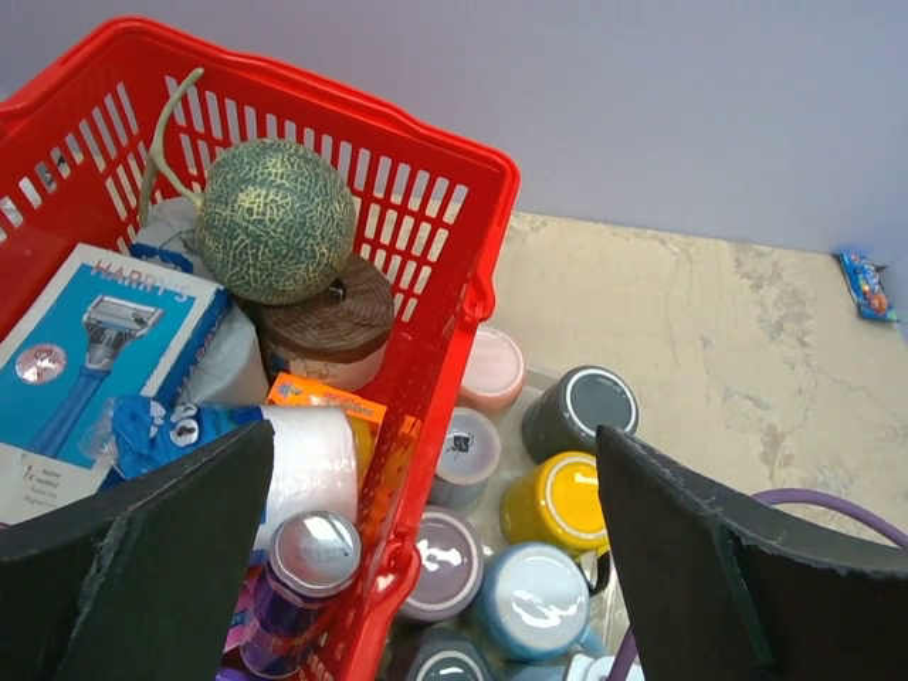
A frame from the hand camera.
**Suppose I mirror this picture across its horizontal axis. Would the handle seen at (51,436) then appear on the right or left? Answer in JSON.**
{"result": "left"}

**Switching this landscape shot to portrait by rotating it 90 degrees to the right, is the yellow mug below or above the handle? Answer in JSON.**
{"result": "below"}

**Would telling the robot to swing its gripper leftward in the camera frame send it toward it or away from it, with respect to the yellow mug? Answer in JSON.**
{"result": "away from it"}

